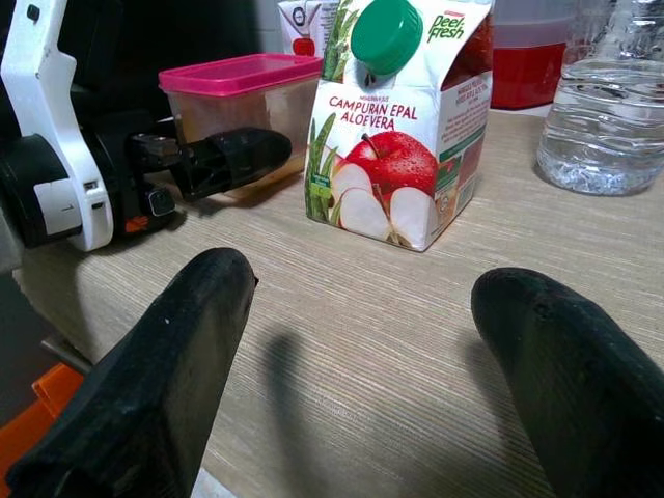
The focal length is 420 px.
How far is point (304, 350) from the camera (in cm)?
14.4
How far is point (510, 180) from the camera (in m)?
0.252
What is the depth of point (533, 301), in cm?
8.0
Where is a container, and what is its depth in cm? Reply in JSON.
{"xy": [259, 90], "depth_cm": 22.3}
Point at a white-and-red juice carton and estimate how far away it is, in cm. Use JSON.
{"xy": [397, 127], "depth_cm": 16.9}
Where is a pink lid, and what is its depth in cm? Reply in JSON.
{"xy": [220, 82], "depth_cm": 21.0}
